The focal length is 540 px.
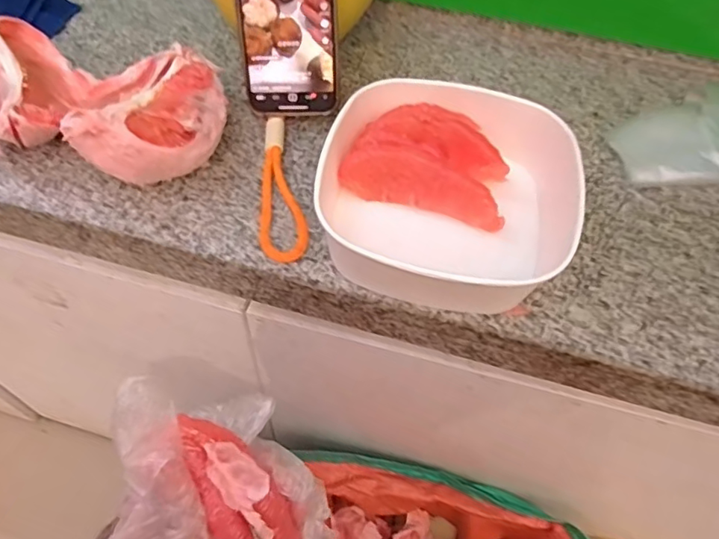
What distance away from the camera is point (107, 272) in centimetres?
43.6

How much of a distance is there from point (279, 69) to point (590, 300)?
0.278 meters

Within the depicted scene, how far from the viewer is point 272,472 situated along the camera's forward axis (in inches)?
9.85

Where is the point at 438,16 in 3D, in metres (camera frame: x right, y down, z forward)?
(0.076, -0.245, 0.523)

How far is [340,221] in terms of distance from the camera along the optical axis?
1.221 ft

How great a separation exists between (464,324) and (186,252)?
193 mm

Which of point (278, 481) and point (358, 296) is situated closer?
point (278, 481)

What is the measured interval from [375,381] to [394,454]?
14.5 centimetres

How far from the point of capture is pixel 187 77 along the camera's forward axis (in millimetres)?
381

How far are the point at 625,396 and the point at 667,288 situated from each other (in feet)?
0.257

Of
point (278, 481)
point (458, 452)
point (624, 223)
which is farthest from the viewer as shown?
point (458, 452)

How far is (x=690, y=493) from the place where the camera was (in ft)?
1.746

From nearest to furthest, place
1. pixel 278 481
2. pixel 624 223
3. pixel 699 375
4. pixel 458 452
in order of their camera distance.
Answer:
pixel 278 481, pixel 699 375, pixel 624 223, pixel 458 452

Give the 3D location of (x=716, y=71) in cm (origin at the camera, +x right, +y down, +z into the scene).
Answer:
(32.4, -18.0, 50.2)

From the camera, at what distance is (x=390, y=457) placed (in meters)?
0.593

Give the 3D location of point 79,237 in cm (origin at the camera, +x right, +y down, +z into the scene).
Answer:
(-20.3, -2.4, 38.2)

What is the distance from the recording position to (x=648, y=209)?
40.8 cm

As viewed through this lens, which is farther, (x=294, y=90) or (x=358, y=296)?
(x=294, y=90)

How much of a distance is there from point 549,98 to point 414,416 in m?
0.314

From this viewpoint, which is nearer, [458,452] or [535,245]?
[535,245]

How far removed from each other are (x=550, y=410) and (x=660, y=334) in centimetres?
11.5

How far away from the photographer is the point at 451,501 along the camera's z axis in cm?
60.2

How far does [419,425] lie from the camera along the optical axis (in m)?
0.535
